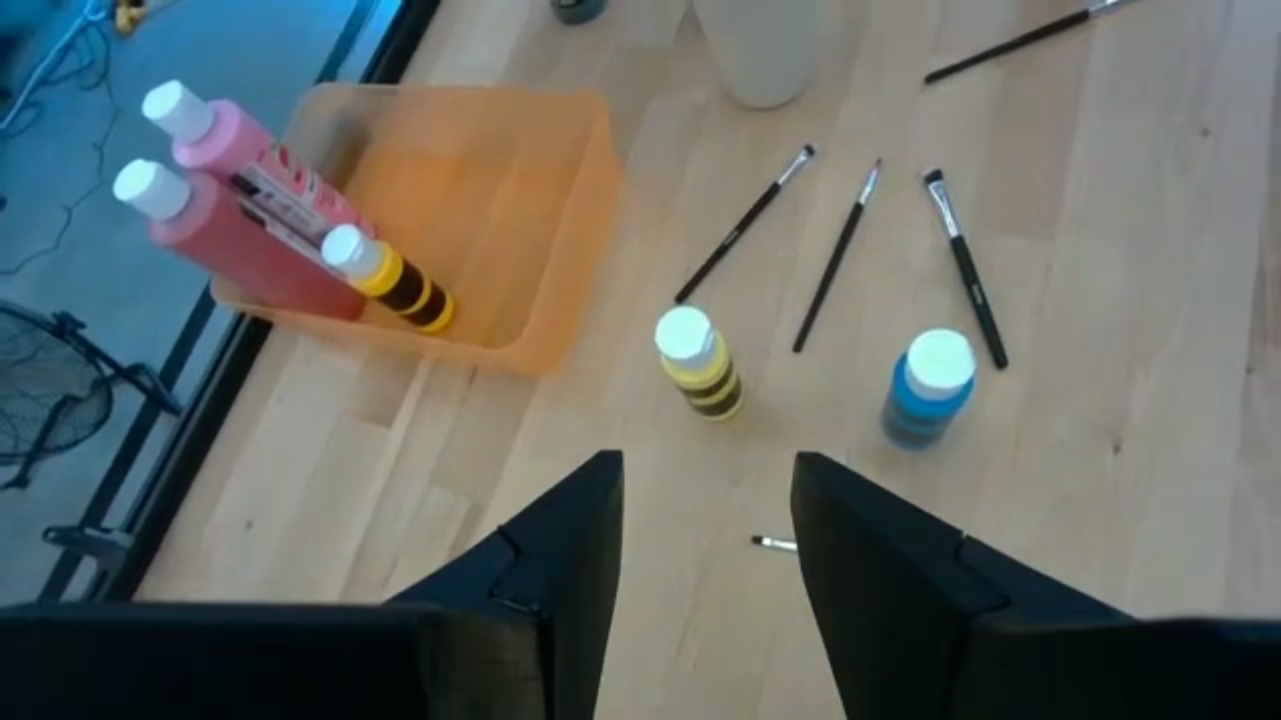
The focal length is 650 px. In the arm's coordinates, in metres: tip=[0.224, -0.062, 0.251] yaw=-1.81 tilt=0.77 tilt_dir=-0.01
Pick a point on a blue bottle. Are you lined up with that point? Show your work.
Blue bottle: pixel (931, 387)
Going straight down, the gripper lands at: (773, 587)
Offset right in the image ≈ 0.074 m
Offset up in the image ≈ 0.071 m
Image right, in the arm's axes = (cos(yaw), sin(yaw)) = (cos(-1.81), sin(-1.81)) = (-0.237, -0.972)
Image up, in the arm's axes = (-sin(yaw), cos(yaw)) = (0.972, -0.237)
Move = offset right × image right + offset up × image up = 0.074 × (-0.237, -0.972) + 0.071 × (0.972, -0.237) = (0.051, -0.089) m
New position = tip + move = (0.224, -0.062) + (0.051, -0.089) = (0.275, -0.151) m
Length of the move = √(0.051² + (-0.089)²) = 0.103 m
Lined up (within 0.02 m)? 0.103 ≥ 0.02, so no
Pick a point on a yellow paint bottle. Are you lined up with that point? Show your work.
Yellow paint bottle: pixel (695, 359)
Going straight down, the gripper lands at: (773, 587)
Offset right in the image ≈ -0.024 m
Offset up in the image ≈ 0.095 m
Image right, in the arm's axes = (cos(yaw), sin(yaw)) = (cos(-1.81), sin(-1.81)) = (-0.237, -0.972)
Image up, in the arm's axes = (-sin(yaw), cos(yaw)) = (0.972, -0.237)
Move = offset right × image right + offset up × image up = -0.024 × (-0.237, -0.972) + 0.095 × (0.972, -0.237) = (0.098, 0.001) m
New position = tip + move = (0.224, -0.062) + (0.098, 0.001) = (0.322, -0.061) m
Length of the move = √(0.098² + 0.001²) = 0.098 m
Lined up (within 0.02 m)? 0.098 ≥ 0.02, so no
